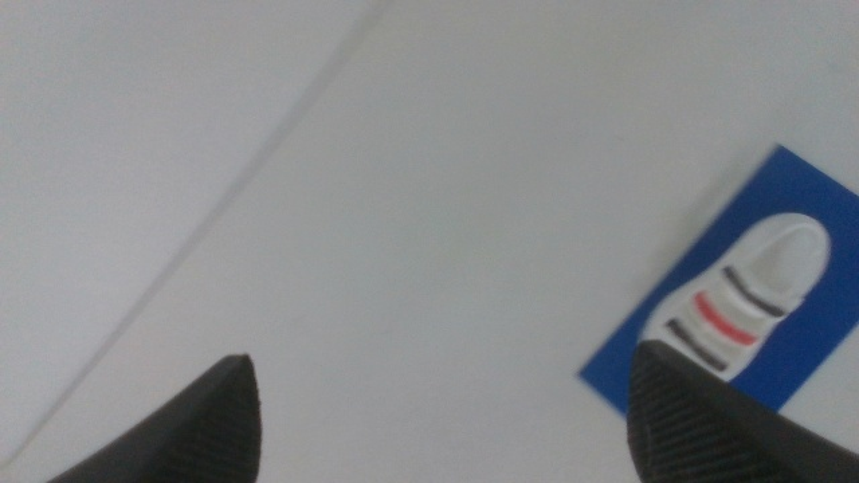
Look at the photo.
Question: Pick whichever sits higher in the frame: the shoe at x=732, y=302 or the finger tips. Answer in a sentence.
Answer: The shoe at x=732, y=302 is higher in the frame.

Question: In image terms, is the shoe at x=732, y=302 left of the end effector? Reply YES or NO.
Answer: NO.

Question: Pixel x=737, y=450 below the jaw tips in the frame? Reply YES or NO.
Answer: YES.

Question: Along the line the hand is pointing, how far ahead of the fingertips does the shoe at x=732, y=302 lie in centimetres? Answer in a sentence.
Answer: The approach-axis offset between the TCP and the shoe at x=732, y=302 is 21.6 centimeters.

